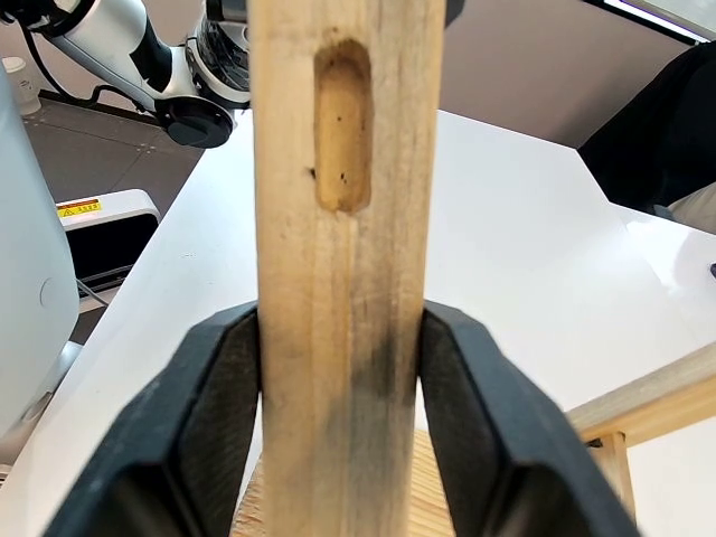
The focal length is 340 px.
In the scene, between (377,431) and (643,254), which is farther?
(643,254)

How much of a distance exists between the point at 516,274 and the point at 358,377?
0.496 meters

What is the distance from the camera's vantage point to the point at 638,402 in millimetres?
191

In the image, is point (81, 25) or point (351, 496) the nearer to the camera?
point (351, 496)

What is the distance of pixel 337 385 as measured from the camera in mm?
82

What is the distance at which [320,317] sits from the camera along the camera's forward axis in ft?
0.261

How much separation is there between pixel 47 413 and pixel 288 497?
0.294 m

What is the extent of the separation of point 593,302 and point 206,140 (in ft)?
1.872

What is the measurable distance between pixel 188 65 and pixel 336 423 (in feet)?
1.211

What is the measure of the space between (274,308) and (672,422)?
0.771ft

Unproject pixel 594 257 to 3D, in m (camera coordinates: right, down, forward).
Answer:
(0.426, -0.051, 0.589)

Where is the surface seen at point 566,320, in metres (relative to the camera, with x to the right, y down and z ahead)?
(0.306, 0.046, 0.478)

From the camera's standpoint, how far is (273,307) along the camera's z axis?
80mm

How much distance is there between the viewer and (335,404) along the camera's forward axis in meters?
0.083

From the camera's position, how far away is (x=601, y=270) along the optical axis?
573 millimetres

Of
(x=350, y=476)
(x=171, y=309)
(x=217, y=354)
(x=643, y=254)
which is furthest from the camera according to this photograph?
(x=643, y=254)

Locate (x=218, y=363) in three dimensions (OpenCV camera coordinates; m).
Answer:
(-0.025, 0.015, 0.066)

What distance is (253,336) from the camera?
83mm

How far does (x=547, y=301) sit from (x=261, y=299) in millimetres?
514

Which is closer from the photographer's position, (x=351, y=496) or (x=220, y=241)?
(x=351, y=496)

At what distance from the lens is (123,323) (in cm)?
32.8

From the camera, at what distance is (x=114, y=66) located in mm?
273

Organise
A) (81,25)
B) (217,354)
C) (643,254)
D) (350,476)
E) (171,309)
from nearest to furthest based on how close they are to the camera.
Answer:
(217,354) < (350,476) < (81,25) < (171,309) < (643,254)
